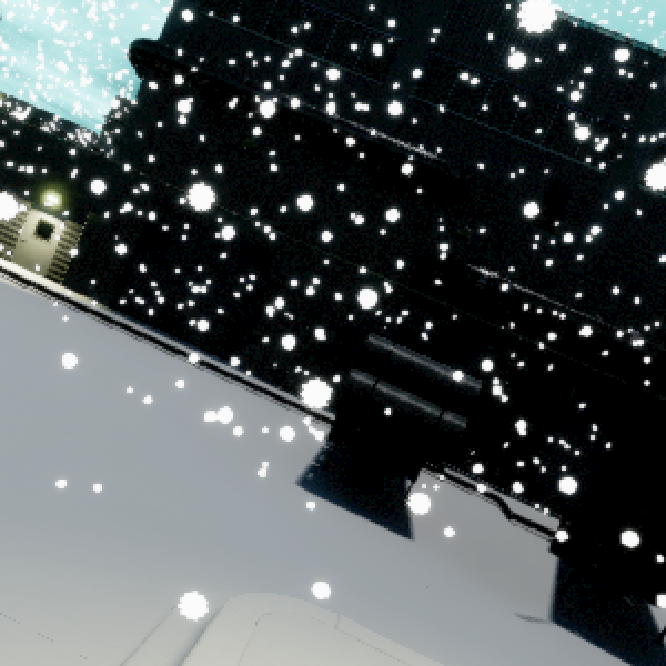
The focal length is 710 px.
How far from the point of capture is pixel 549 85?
2476 cm

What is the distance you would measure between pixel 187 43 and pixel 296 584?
22479 millimetres

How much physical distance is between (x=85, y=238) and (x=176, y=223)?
3363 mm

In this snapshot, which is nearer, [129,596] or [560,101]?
[129,596]

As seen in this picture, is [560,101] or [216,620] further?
[560,101]

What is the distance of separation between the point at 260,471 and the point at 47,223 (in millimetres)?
17923

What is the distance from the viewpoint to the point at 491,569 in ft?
43.7

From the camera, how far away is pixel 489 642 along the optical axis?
9.21 meters

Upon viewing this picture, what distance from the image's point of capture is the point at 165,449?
11.4 meters

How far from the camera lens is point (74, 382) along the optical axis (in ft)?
43.1

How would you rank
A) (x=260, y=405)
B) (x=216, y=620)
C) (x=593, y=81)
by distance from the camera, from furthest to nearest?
(x=593, y=81), (x=260, y=405), (x=216, y=620)

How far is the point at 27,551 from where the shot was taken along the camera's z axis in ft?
19.9

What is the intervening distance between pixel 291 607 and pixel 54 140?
2378 cm

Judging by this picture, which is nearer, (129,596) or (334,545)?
(129,596)

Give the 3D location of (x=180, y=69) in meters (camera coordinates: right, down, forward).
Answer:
(-5.28, -8.83, 24.63)

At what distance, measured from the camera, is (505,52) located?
81.8ft

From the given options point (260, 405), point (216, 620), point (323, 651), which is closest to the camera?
point (216, 620)

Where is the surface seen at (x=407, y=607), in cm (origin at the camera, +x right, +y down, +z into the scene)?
(94, 362, 913)

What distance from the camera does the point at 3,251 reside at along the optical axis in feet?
85.8

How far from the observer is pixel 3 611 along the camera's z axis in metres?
5.00

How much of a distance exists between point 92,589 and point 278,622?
5.61 feet

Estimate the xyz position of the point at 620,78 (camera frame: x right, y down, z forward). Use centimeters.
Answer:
(921, -814, 2460)

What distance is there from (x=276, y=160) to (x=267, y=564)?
19192mm
